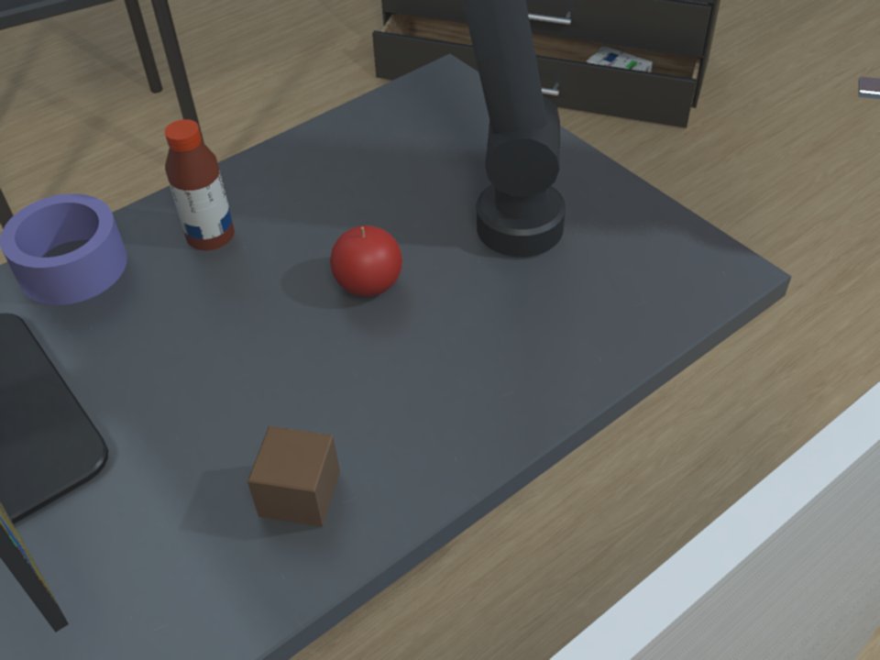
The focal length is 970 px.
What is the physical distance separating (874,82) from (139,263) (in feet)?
2.221

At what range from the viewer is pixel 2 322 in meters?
0.867

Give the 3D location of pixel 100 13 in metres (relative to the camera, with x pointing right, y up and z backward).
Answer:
(-0.858, 0.800, -2.440)

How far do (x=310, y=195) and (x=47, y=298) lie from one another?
10.72 inches

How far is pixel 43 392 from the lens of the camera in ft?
2.660

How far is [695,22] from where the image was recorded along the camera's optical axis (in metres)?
1.943

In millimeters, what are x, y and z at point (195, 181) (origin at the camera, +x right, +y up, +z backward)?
(-222, 134, -876)

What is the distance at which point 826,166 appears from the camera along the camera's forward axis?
6.399 ft

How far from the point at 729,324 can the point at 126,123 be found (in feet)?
5.370

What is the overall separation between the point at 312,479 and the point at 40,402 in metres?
0.267

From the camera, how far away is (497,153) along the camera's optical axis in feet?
2.740

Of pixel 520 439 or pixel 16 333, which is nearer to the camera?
pixel 520 439

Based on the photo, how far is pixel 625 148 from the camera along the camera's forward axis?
2.009 metres

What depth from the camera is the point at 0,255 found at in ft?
6.047

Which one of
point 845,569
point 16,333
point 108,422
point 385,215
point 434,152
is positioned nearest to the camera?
point 845,569

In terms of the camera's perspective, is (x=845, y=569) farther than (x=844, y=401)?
No

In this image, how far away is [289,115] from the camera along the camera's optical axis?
2.122 metres

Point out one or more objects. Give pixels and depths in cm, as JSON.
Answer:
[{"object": "cube", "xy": [294, 476], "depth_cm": 69.9}]
